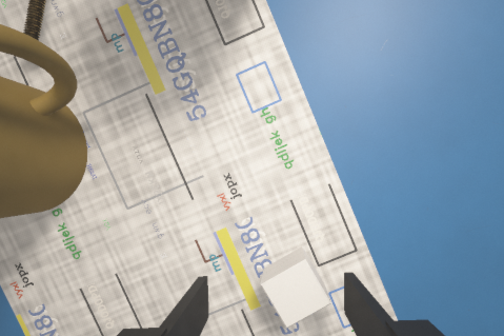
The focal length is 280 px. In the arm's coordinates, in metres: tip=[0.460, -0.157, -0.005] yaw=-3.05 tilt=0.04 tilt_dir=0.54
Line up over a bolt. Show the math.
Bolt: pixel (37, 2)
Where the gripper would land: (276, 291)
Gap right in the image ~ -0.143 m
Gap up in the image ~ 0.173 m
Image right, in the arm's axes = (cos(yaw), sin(yaw)) = (cos(-3.05), sin(-3.05)) = (-0.996, -0.091)
Image up, in the arm's axes = (-sin(yaw), cos(yaw)) = (0.091, -0.996)
Move = gap right * image right + gap up * image up = -0.143 * (-0.996, -0.091) + 0.173 * (0.091, -0.996) = (0.158, -0.159) m
Goal = tip + move = (0.460, -0.157) + (0.158, -0.159) = (0.618, -0.316) m
Length of the move = sqrt(0.158**2 + (-0.159)**2) = 0.224 m
Already lined up (within 0.02 m)? 0.224 >= 0.02, so no
